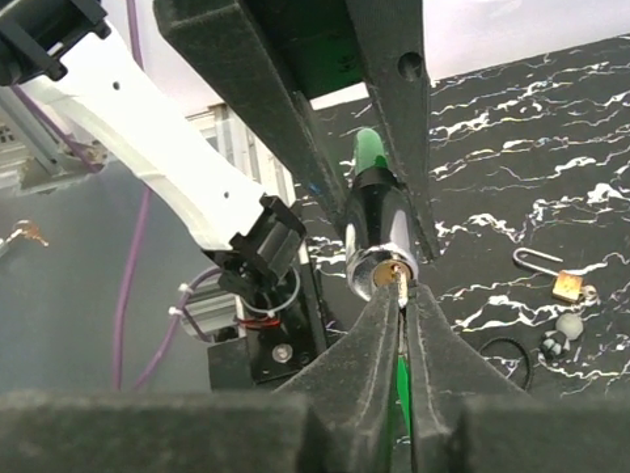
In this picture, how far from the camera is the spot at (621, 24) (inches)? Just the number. 30.4
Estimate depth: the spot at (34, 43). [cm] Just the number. 39.5
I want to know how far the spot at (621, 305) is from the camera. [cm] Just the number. 55.5
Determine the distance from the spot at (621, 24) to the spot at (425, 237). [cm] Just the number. 76.9
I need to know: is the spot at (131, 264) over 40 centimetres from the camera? Yes.
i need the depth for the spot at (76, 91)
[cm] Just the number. 41.8
